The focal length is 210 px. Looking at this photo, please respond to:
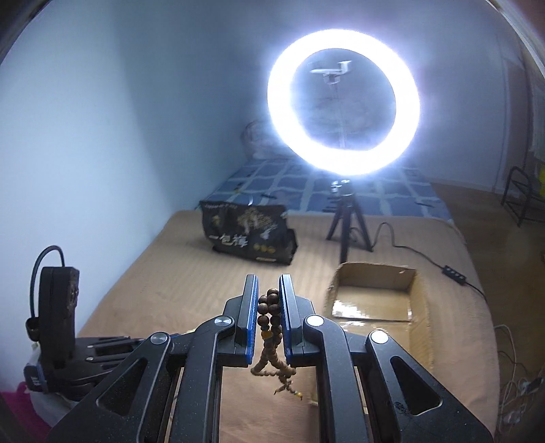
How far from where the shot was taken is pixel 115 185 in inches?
19.83

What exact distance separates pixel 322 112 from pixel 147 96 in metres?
0.616

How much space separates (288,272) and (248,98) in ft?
3.909

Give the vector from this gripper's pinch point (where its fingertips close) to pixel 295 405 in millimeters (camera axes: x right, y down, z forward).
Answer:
(40, 232, 100)

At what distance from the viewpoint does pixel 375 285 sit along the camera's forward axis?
37.1cm

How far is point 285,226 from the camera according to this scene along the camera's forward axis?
1.435 feet

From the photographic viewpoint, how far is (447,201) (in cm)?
111.6

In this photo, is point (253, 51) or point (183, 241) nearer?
point (183, 241)

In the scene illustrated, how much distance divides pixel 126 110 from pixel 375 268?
0.802 metres

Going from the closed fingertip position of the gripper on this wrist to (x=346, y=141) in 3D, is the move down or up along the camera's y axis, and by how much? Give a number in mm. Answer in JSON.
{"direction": "up", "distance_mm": 183}

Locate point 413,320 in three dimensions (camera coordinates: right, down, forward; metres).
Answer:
(0.260, 0.168, 0.282)

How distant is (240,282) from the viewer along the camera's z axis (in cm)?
46.3

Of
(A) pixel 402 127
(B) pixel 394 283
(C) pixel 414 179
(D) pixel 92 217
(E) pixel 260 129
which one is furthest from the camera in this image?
(E) pixel 260 129

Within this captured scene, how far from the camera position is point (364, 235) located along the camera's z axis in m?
0.450

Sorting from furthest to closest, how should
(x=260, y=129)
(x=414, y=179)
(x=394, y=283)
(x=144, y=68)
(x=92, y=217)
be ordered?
1. (x=260, y=129)
2. (x=414, y=179)
3. (x=144, y=68)
4. (x=92, y=217)
5. (x=394, y=283)

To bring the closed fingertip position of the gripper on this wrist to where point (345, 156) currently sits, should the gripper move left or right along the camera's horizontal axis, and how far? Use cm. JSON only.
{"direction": "right", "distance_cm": 13.6}

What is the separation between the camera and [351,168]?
13.65 inches

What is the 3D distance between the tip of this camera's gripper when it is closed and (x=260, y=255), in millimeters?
366

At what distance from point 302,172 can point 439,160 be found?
50.75 inches

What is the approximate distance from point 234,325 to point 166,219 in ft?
2.443

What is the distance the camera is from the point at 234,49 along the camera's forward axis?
37.06 inches

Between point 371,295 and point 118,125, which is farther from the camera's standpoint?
point 118,125

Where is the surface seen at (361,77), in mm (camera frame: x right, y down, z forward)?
(144, -231, 242)

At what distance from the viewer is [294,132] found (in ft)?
1.170

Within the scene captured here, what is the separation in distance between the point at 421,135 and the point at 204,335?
1.789m

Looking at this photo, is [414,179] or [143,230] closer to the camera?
[143,230]

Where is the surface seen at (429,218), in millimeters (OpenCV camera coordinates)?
(506, -24, 517)
